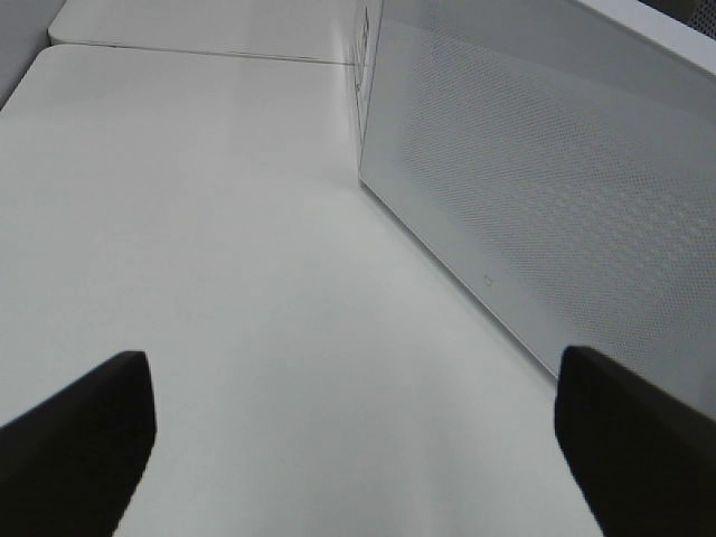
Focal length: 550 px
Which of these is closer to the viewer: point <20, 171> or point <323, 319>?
Point <323, 319>.
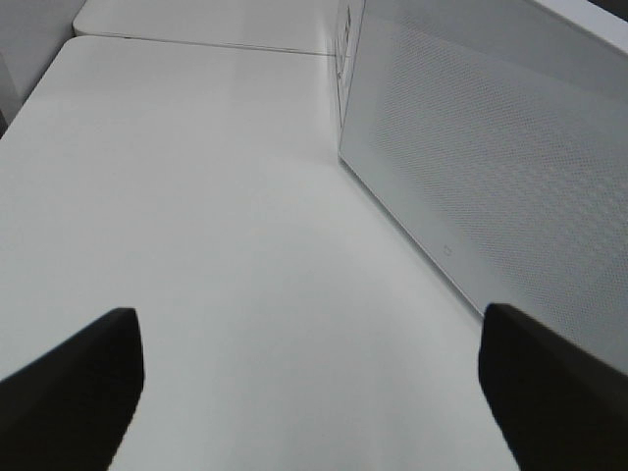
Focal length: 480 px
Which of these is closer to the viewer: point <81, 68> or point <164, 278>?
Point <164, 278>.
